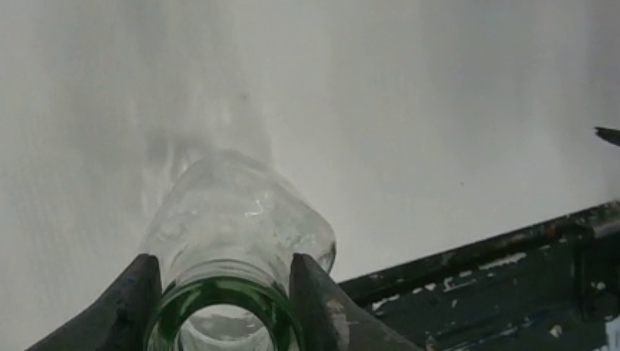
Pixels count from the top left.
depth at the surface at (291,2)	40.7 cm
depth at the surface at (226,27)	38.9 cm
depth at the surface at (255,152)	40.9 cm
